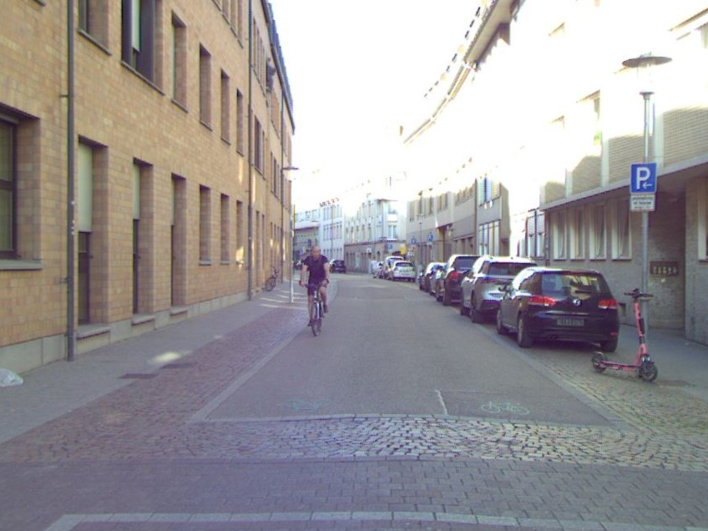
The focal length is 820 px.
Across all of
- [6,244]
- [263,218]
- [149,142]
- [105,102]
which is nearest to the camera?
[6,244]

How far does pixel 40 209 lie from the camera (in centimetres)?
1214

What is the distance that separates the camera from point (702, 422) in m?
8.02

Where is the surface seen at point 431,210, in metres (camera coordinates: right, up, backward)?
(5.97, 4.10, -64.41)

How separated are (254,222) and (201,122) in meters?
12.9

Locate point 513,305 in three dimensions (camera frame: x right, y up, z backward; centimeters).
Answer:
(298, -74, -1568)

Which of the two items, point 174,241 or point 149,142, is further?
point 174,241

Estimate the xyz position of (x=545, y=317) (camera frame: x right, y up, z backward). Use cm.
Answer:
(337, -89, -1470)

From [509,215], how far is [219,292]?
13661 millimetres

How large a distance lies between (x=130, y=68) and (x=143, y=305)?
194 inches

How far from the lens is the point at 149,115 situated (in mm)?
17910

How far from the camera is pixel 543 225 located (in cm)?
2742

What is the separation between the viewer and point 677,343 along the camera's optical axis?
49.4 feet

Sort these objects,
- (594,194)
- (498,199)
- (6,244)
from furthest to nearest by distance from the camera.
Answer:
(498,199)
(594,194)
(6,244)

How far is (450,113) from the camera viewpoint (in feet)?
179

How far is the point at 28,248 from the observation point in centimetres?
1198

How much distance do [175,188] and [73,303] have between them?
7728 millimetres

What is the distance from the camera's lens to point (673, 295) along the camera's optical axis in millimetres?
19280

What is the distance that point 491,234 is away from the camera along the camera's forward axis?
38.5m

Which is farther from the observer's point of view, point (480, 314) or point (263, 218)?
point (263, 218)

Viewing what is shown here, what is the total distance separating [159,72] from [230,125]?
8.80 metres

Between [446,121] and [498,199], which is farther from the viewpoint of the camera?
[446,121]

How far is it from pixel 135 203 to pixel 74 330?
5.07m
